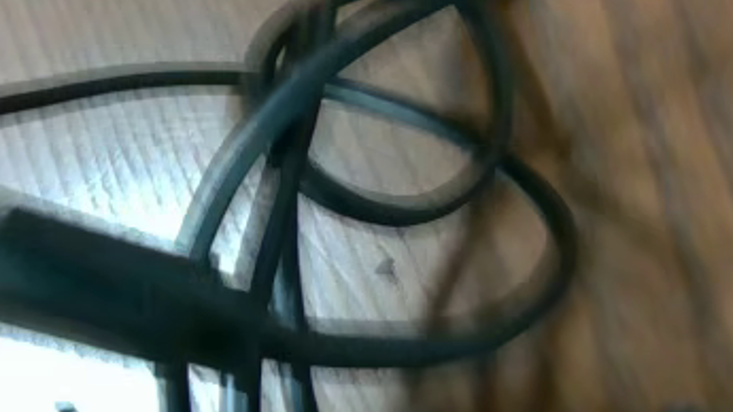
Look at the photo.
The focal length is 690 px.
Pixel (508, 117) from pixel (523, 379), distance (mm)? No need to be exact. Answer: 50 mm.
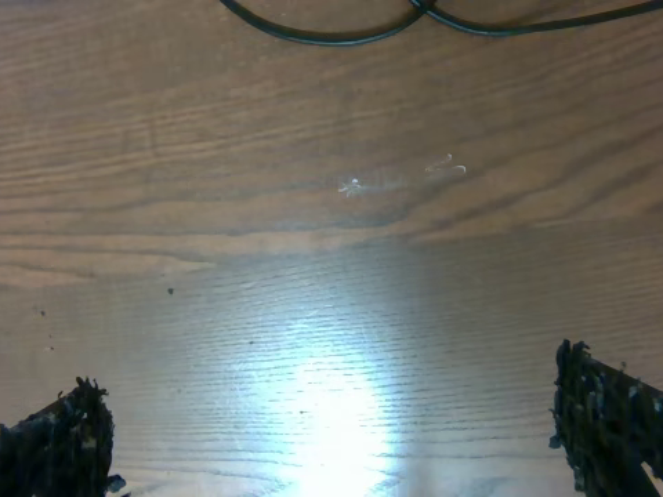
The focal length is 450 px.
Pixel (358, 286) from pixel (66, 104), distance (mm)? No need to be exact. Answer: 248 mm.
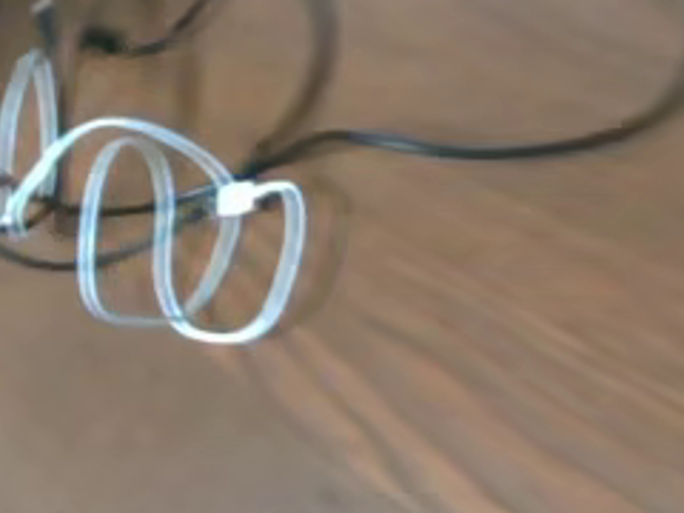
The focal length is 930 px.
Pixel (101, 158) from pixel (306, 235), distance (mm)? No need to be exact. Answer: 161 mm.
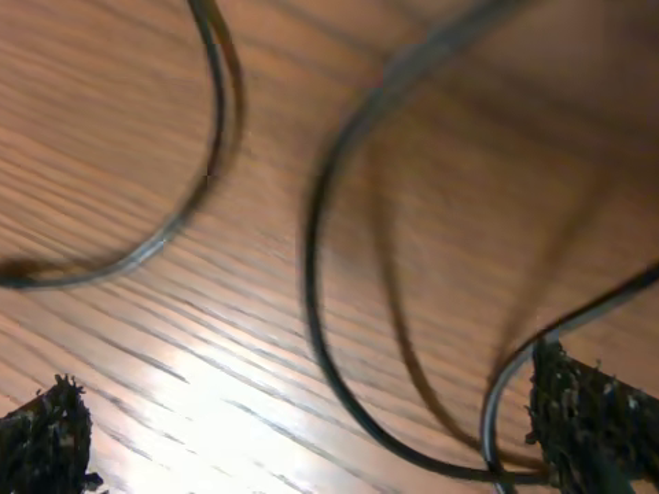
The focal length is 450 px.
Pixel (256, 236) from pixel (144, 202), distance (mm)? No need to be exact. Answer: 50 mm.
